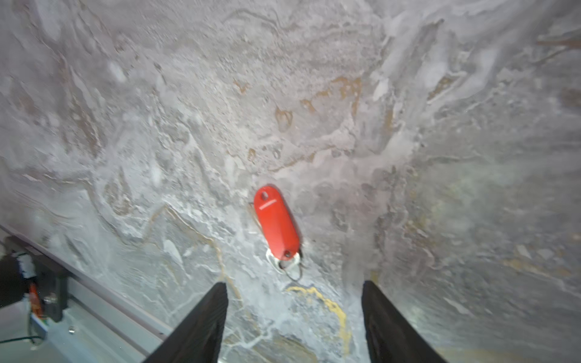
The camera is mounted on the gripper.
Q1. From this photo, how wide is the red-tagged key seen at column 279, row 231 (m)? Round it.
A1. 0.02

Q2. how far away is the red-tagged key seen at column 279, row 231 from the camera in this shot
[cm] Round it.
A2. 14

